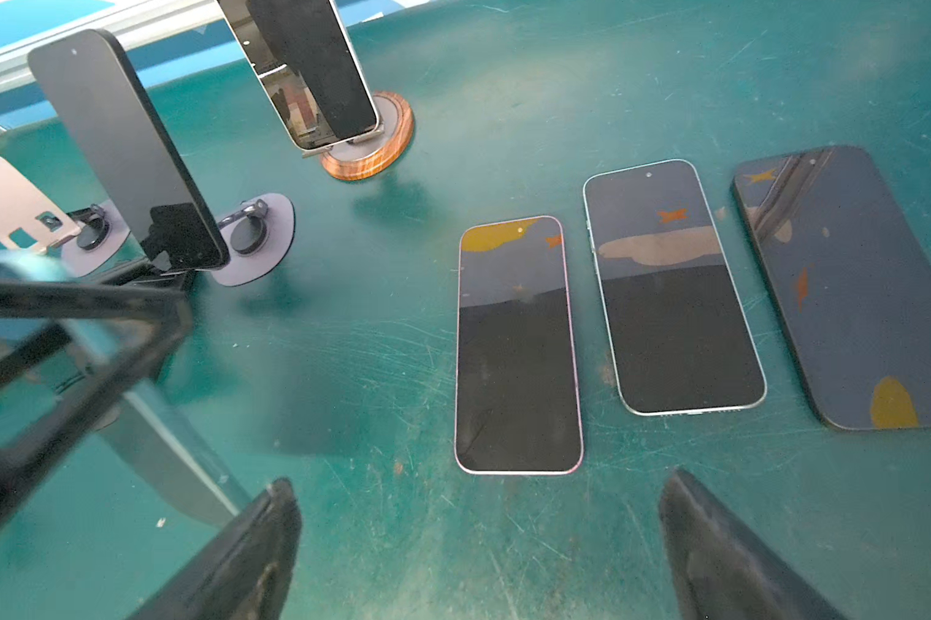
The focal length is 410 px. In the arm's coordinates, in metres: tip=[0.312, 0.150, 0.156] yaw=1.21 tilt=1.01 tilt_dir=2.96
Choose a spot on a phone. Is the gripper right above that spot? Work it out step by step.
Phone: at (519, 420)
Spot straight below the gripper: (541, 506)
Error right in the picture ≈ -0.009 m
Error up in the picture ≈ 0.040 m
Picture right, in the arm's axes = (cos(yaw), sin(yaw)) = (cos(1.21), sin(1.21)) = (0.353, 0.936)
Picture up, in the arm's axes = (-sin(yaw), cos(yaw)) = (-0.936, 0.353)
Move = error right × picture right + error up × picture up = -0.009 × (0.353, 0.936) + 0.040 × (-0.936, 0.353) = (-0.041, 0.006) m
New position = tip + move = (0.312, 0.150) + (-0.041, 0.006) = (0.271, 0.156) m
Distance to move = √((-0.041)² + 0.006²) = 0.041 m
Lined up (within 0.02 m)? 0.041 ≥ 0.02, so no
